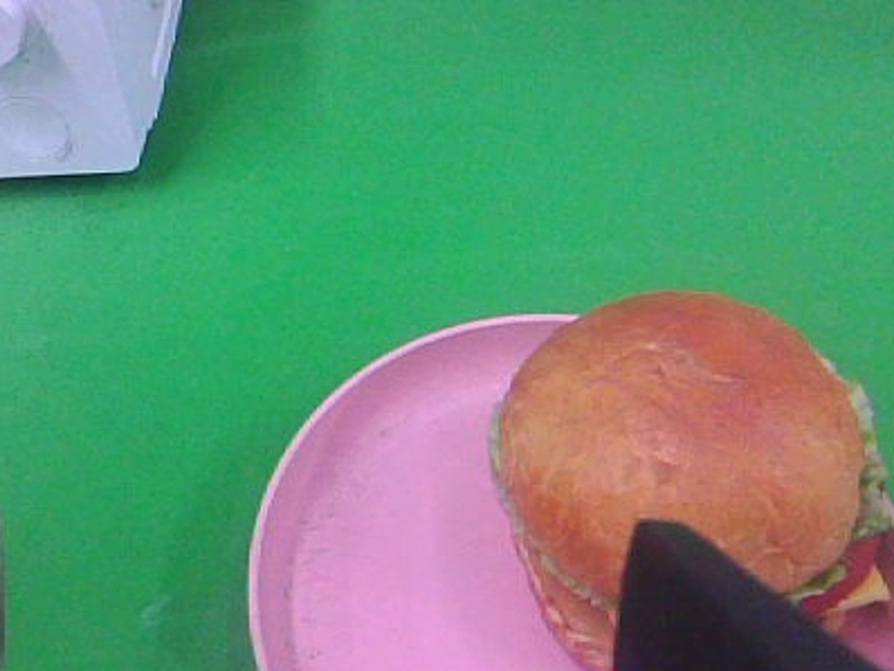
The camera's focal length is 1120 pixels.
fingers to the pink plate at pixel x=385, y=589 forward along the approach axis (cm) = 21.1
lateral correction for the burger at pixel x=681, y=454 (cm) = right by 9.5
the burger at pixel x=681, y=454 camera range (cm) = 28.5
